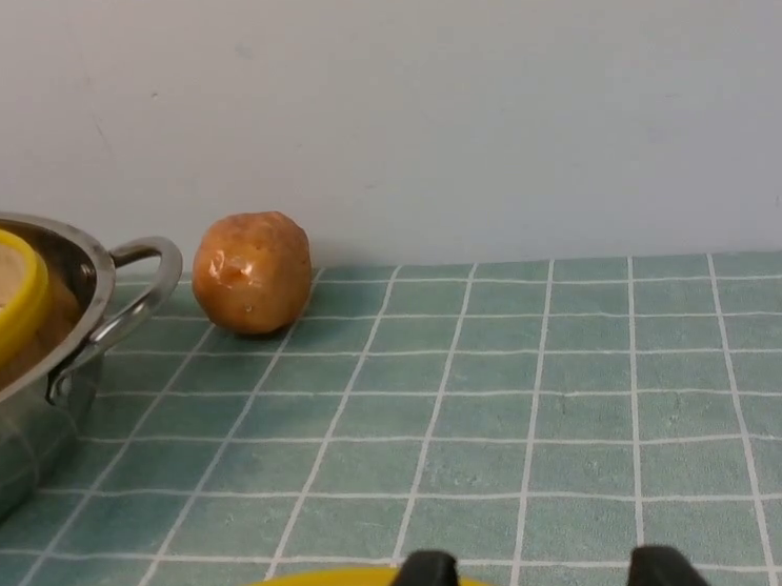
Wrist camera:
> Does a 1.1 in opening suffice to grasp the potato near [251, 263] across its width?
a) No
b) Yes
a)
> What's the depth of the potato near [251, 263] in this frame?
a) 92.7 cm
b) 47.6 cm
b)
